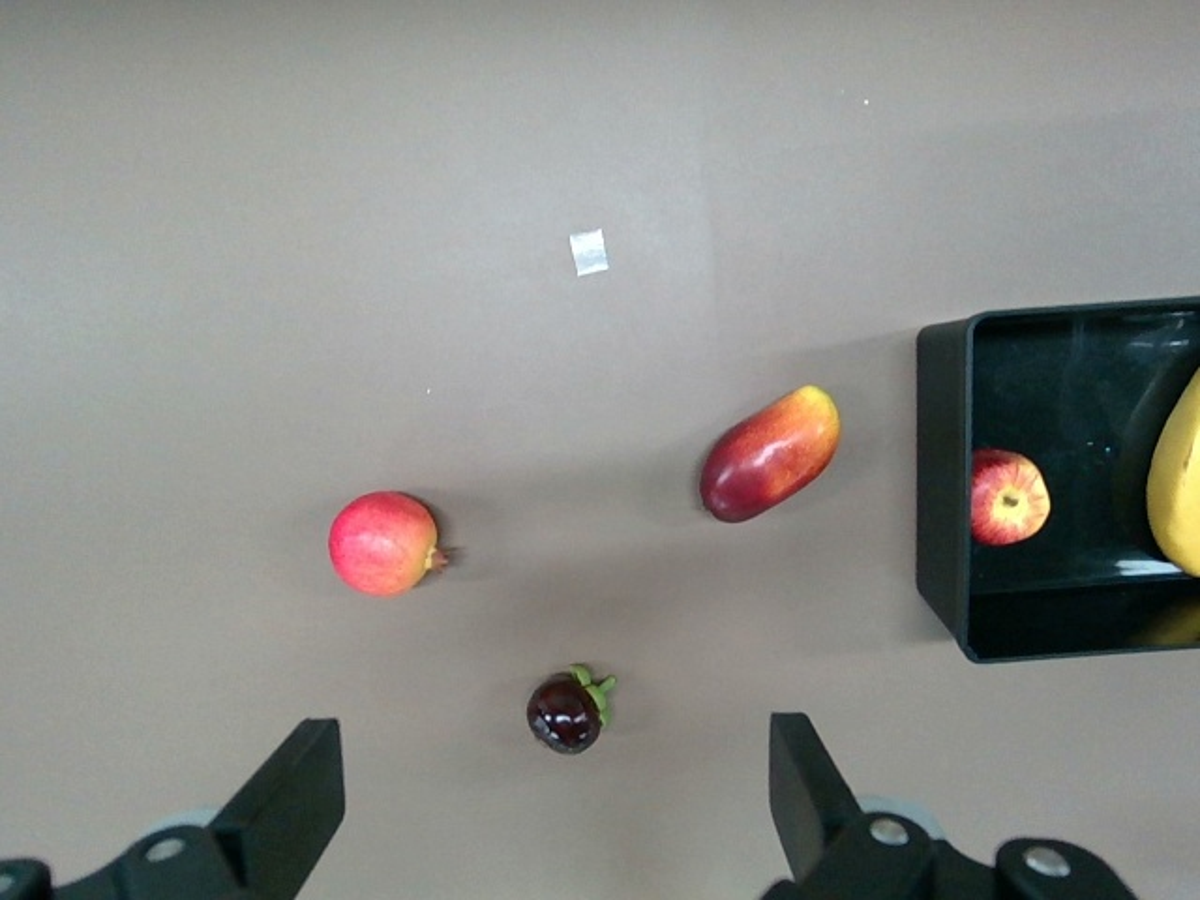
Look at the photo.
Planning a pinch grasp on the evenly red round fruit at pixel (385,535): how wide is it?
7.7 centimeters
Ignore everything else; how wide is the oblong red-yellow fruit at pixel (784,445)?
6.2 centimeters
What width must the gripper clear to close on the dark purple fruit at pixel (569,704)?
6.0 centimeters
So how far away from us is the apple at pixel (1009,497) in this picture?
52.1 centimeters
What's your best estimate of how long the oblong red-yellow fruit at pixel (784,445) is?
11.4 centimeters
